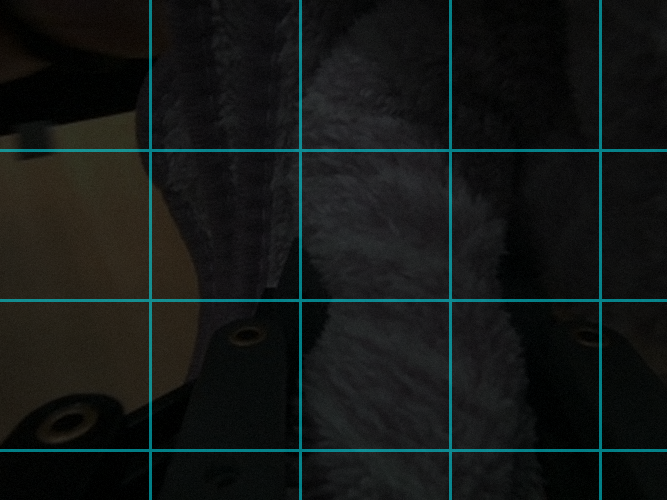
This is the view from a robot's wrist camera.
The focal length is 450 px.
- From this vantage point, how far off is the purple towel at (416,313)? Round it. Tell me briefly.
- The purple towel at (416,313) sits 7 centimeters from the camera.
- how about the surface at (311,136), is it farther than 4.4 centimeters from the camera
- yes
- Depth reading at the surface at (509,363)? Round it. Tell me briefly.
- The camera sees the surface at (509,363) at a depth of 7 centimeters.
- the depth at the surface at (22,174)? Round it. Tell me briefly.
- The distance from the camera to the surface at (22,174) is 30 centimeters.
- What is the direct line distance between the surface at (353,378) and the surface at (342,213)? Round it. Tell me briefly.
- From the surface at (353,378) to the surface at (342,213) it is 3 centimeters.
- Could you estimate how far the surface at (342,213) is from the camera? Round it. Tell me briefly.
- The depth of the surface at (342,213) is 8 centimeters.
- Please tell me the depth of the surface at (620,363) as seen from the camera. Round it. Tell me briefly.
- Seen from the camera, the surface at (620,363) lies at a depth of 6 centimeters.
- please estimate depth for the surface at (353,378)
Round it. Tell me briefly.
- The surface at (353,378) has a depth from the camera of 7 centimeters.
